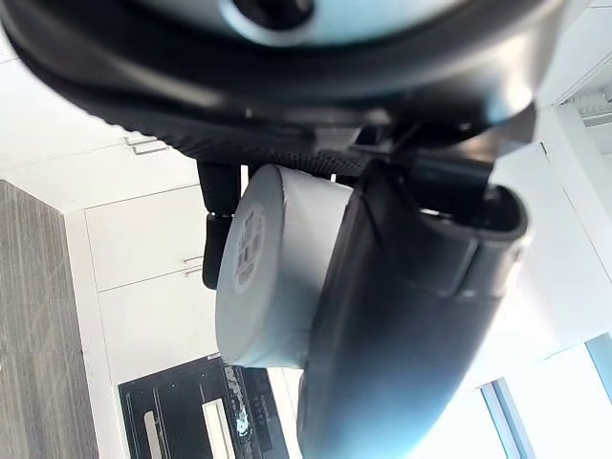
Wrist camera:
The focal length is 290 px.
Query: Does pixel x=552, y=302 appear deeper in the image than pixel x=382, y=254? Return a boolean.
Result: True
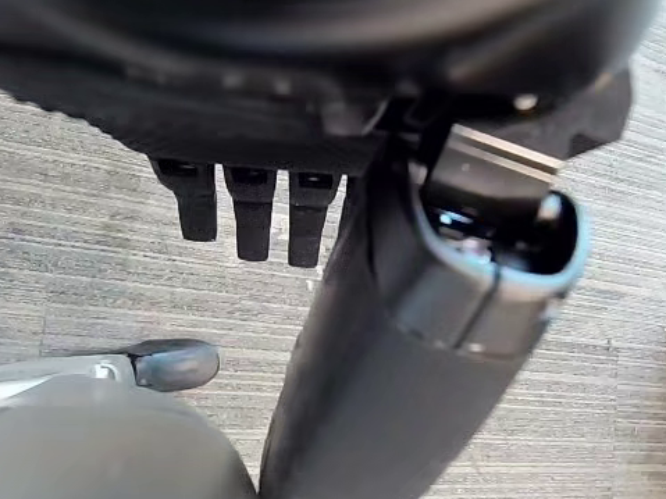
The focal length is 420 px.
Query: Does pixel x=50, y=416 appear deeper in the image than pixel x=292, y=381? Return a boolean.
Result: True
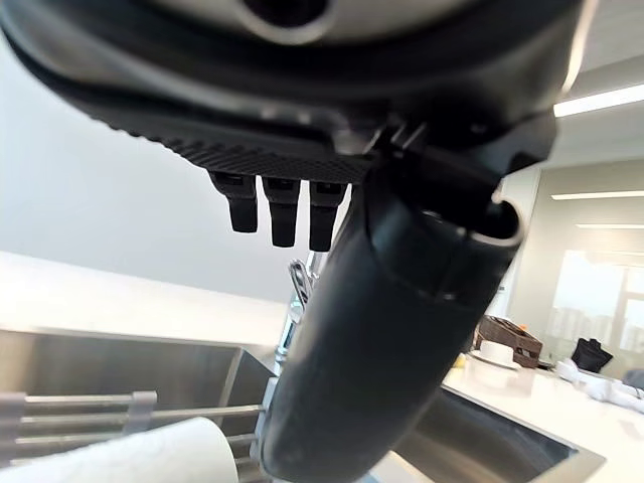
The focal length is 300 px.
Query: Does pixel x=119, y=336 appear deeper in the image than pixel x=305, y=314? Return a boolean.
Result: True
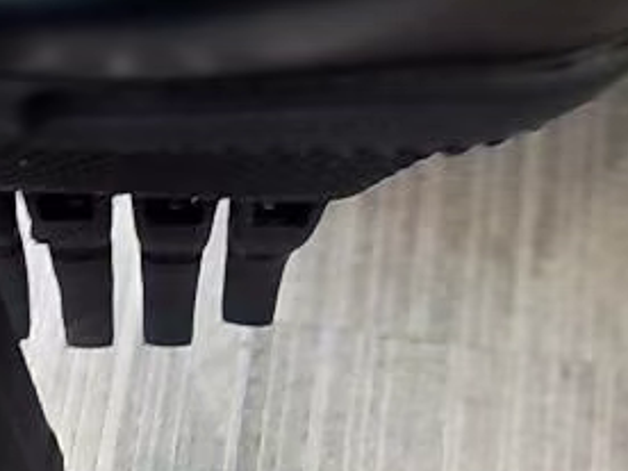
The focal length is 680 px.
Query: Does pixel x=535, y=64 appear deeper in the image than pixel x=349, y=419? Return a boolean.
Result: False
